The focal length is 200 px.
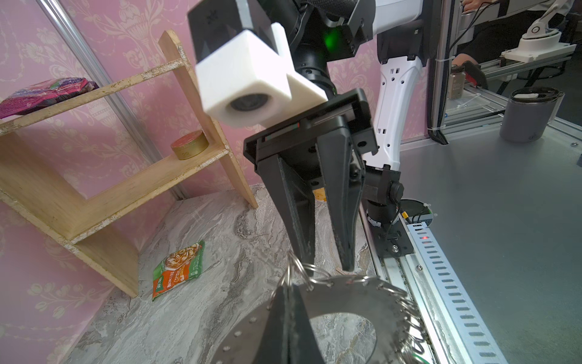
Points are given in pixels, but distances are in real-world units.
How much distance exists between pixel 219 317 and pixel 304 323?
1.486 ft

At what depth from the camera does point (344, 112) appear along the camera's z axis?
0.462 ft

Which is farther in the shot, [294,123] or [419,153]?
[419,153]

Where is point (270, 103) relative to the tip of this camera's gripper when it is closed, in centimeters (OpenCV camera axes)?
(-0.8, -8.4, 0.1)

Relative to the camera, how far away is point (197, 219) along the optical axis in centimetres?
72.3

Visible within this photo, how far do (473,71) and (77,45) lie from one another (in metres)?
1.383

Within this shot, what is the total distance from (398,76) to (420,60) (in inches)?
1.65

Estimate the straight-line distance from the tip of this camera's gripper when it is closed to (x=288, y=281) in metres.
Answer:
0.008

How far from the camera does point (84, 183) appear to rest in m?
0.586

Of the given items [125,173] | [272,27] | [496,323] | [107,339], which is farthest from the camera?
[125,173]

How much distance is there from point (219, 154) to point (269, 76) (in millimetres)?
501

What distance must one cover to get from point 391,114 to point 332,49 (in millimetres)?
229

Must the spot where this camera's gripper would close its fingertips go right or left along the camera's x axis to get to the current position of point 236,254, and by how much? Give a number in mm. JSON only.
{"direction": "left", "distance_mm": 140}

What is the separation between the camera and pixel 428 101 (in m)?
0.641

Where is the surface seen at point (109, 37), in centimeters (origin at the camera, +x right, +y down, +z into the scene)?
(-53.6, -39.5, 60.9)

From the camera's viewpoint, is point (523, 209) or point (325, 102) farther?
point (523, 209)

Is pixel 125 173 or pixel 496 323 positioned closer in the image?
pixel 496 323

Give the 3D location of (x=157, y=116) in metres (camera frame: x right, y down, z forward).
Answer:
(-0.471, -0.210, 0.735)

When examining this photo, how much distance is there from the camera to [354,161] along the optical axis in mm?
158

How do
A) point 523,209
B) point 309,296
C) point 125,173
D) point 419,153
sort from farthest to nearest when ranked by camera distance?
point 125,173
point 419,153
point 523,209
point 309,296

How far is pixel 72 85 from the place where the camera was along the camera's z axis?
36.5 cm

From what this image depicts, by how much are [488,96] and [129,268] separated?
4.370 ft

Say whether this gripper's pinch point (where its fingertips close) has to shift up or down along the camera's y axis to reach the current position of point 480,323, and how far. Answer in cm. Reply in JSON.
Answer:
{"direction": "down", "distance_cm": 15.3}

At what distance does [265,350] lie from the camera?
6.1 centimetres

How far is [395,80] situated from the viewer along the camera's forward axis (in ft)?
1.246

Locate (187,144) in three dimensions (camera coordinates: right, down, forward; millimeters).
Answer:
(-281, -89, 570)

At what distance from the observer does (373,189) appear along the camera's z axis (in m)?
0.402
